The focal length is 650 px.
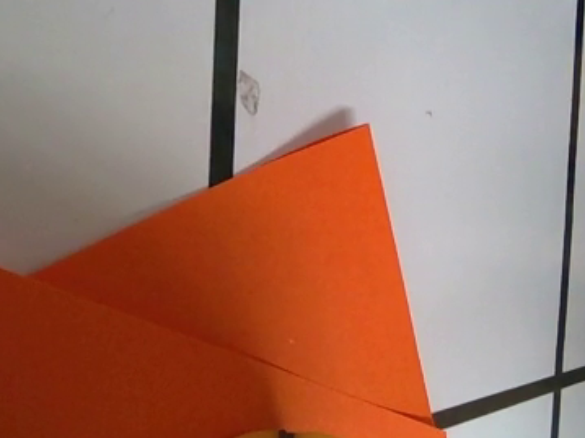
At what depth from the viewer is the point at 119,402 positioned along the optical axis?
7.5 cm

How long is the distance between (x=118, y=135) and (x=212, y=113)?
0.01 meters

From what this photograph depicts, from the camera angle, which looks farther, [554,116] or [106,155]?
[554,116]

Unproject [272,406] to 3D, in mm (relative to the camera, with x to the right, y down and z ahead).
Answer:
(-3, 27, 91)

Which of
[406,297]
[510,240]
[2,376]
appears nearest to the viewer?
[2,376]

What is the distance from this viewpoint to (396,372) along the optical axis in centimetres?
11.0

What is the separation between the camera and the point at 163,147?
0.267 feet

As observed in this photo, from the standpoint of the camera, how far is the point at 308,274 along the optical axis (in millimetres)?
97

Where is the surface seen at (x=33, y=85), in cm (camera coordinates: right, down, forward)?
(-2.8, -1.5, 7.0)

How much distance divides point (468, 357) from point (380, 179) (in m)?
0.05

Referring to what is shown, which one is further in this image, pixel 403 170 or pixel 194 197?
pixel 403 170

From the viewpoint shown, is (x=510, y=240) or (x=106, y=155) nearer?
(x=106, y=155)

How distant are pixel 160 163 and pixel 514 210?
0.09 meters

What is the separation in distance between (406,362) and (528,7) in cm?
7.9

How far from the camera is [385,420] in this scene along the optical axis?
10.9 cm

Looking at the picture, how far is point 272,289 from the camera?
0.302 ft

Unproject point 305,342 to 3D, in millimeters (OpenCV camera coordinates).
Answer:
(2, 19, 96)

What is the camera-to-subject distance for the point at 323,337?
9.9cm

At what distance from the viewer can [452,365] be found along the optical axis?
125 millimetres

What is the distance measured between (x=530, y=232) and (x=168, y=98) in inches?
3.65

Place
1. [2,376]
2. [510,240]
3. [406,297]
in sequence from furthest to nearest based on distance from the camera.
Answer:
[510,240] > [406,297] > [2,376]

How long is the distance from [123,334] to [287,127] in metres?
0.04

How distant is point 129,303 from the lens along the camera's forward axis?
77 mm
